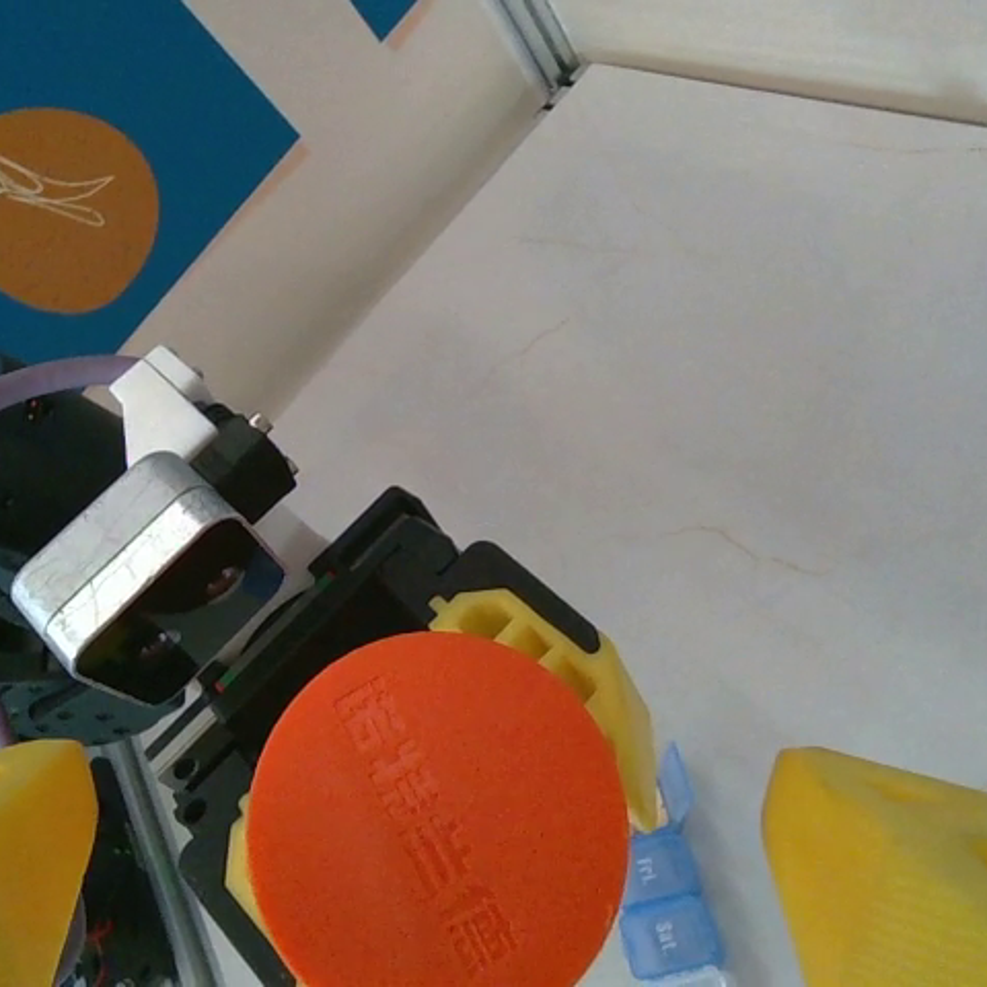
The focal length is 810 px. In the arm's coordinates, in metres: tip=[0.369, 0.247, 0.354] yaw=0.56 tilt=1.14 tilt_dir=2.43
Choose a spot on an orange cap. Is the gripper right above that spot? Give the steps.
Orange cap: pixel (443, 813)
Spot straight below the gripper: (476, 801)
Gap right in the image ≈ -0.004 m
Gap up in the image ≈ -0.001 m
Image right, in the arm's axes = (cos(yaw), sin(yaw)) = (cos(0.56), sin(0.56)) = (0.847, 0.531)
Image up, in the arm's axes = (-sin(yaw), cos(yaw)) = (-0.531, 0.847)
Move = gap right · image right + gap up · image up = -0.004 · (0.847, 0.531) + (-0.001) · (-0.531, 0.847) = (-0.003, -0.003) m
New position = tip + move = (0.369, 0.247) + (-0.003, -0.003) = (0.366, 0.244) m
Distance to move = √((-0.003)² + (-0.003)²) = 0.004 m
Lined up (within 0.02 m)? 0.004 < 0.02, so yes
